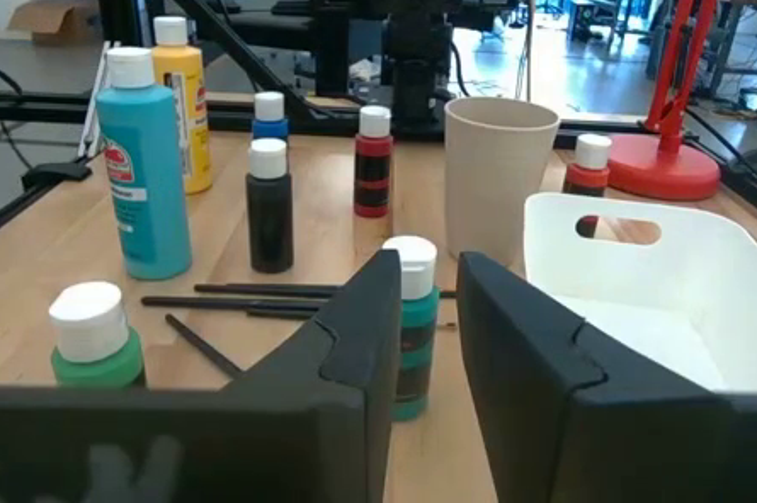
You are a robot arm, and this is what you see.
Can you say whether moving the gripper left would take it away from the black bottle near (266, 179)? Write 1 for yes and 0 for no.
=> 0
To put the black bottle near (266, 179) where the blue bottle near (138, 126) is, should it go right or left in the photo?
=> left
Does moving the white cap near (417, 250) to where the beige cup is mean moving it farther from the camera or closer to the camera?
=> farther
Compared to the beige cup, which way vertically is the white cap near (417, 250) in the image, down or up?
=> down
